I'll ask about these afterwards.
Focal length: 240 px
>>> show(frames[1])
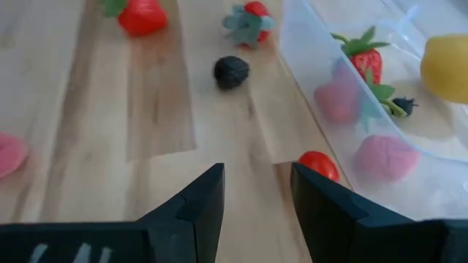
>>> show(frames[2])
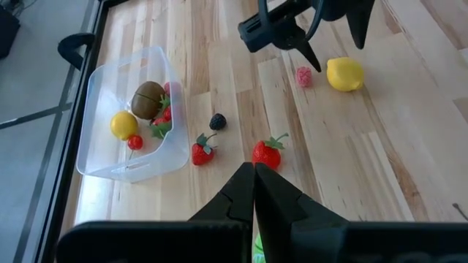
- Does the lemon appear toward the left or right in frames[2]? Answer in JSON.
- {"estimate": "left"}
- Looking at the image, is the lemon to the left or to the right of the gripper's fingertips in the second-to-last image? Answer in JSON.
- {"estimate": "right"}
